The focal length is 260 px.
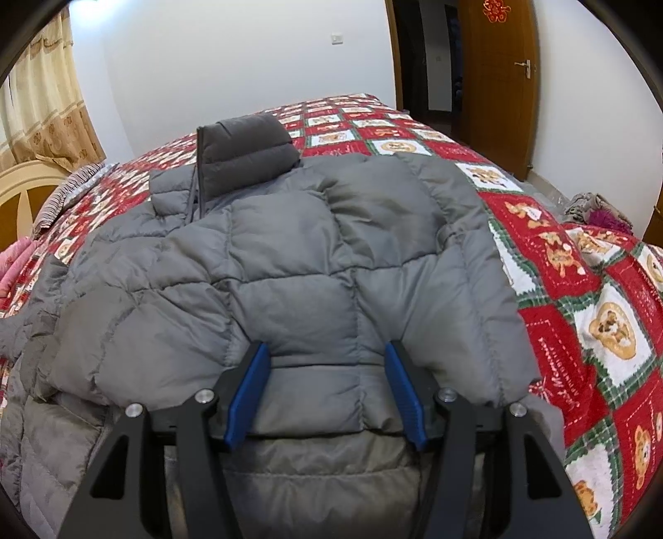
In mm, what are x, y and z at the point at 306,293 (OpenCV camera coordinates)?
(-9, 6, 126)

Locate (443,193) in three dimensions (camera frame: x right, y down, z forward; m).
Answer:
(0.079, -0.058, 0.146)

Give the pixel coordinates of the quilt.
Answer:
[579, 291]

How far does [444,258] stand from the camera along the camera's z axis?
120 mm

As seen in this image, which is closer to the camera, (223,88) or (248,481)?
(248,481)

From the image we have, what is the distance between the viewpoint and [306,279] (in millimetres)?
133

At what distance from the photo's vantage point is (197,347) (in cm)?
11.2

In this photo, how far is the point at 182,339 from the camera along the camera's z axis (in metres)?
0.114

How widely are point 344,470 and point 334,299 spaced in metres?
0.078

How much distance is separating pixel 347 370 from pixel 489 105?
2.485 m

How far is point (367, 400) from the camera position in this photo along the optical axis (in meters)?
0.097

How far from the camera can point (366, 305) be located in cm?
11.8

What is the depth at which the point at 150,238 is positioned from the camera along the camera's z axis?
21.3 cm

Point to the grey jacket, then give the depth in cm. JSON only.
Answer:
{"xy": [298, 265], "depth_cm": 13.4}

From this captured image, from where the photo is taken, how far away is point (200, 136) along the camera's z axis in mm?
182

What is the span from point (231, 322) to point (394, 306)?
0.263 ft

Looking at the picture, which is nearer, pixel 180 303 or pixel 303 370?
pixel 303 370

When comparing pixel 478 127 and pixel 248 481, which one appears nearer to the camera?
pixel 248 481

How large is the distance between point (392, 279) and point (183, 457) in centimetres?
11.2
